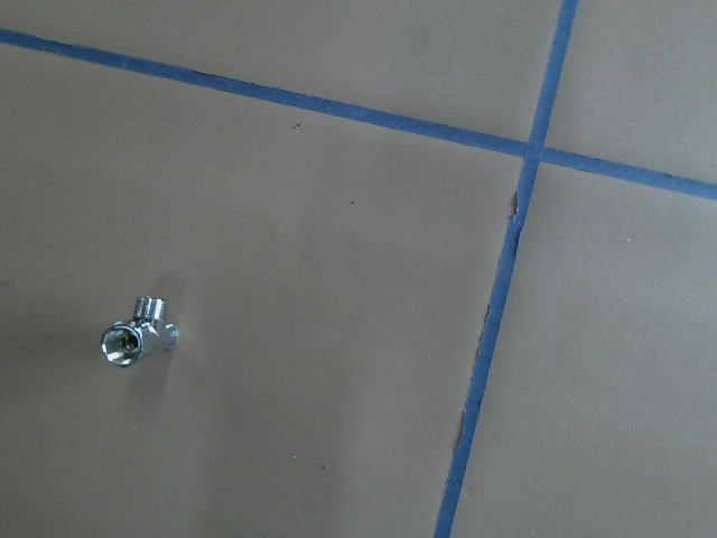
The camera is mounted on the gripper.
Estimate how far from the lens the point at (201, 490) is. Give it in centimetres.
Approximately 34.5 centimetres
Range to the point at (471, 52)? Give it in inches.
Approximately 13.6 inches
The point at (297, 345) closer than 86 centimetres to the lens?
Yes
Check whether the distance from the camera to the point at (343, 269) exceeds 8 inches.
Yes
